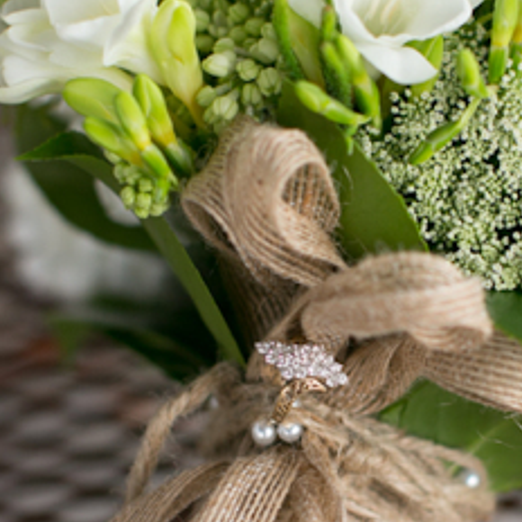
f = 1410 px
Which sits in front relative to the camera, the green leaf at pixel (x=88, y=214) or the silver brooch setting? the silver brooch setting
The small white bud cluster at pixel (x=518, y=181) is how far from the camera? Use centimetres. No need to be exact. Write numbers in words. twenty-eight centimetres
Depth reading at the surface at (x=482, y=127)? Use centimetres. No need to be exact. Write numbers in words. twenty-eight centimetres
Need depth of the surface at (x=424, y=487) from the camera. Use centimetres. No need to be exact. Write numbers in words. thirty-two centimetres
Depth to the surface at (x=255, y=1), please. Use centimetres. No need to be exact. Write numbers in words. twenty-nine centimetres
Please report the distance between the lens and the surface at (x=385, y=473). Use centimetres. No need to be exact. Write numbers in words. thirty-one centimetres
Give me the direct distance from the green leaf at pixel (x=88, y=214) to the surface at (x=424, y=487). Use centimetres. No need to be exact. Write numbers in words. thirteen centimetres
